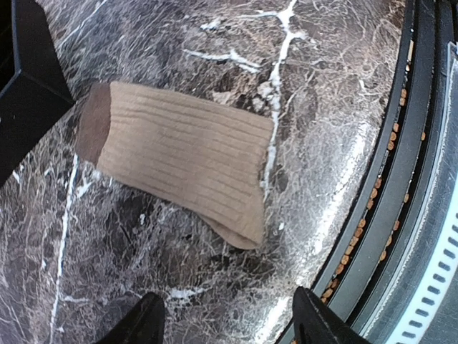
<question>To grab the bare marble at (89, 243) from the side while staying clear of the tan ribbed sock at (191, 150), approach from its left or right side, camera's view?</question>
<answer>Left.</answer>
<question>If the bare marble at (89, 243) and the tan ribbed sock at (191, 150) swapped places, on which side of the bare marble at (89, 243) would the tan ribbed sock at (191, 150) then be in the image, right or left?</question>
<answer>Left.</answer>
